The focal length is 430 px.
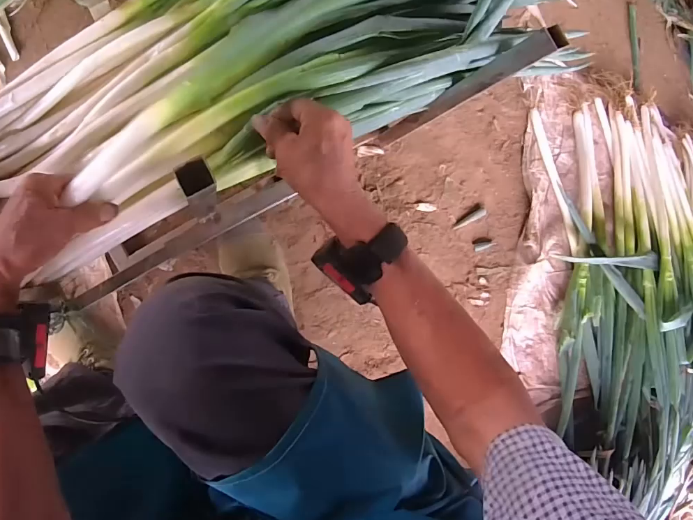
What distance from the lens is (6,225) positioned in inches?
10.00

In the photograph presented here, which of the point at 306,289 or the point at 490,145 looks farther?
the point at 490,145

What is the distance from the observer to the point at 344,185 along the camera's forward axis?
1.230 ft

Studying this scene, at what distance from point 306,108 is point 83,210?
22.3 centimetres

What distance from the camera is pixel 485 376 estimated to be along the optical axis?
13.53 inches

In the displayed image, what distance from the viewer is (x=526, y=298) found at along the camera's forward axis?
896mm

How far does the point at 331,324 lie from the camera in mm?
772

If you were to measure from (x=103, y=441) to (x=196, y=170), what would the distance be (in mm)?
314

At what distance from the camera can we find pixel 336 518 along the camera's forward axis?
1.007 feet

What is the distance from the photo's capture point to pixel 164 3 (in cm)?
41.0

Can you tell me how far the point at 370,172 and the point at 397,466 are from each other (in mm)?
564

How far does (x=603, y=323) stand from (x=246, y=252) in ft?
2.86

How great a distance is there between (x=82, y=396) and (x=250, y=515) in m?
0.29

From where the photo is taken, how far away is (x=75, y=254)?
0.41m

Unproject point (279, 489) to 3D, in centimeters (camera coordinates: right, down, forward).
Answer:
(-4.5, 17.6, 29.3)

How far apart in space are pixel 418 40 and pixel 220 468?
18.02 inches

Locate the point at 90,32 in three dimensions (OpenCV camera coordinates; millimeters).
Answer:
(-288, -271, 384)

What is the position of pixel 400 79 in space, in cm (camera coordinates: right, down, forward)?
(6.2, -18.7, 42.2)

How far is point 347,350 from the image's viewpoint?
78.2 cm
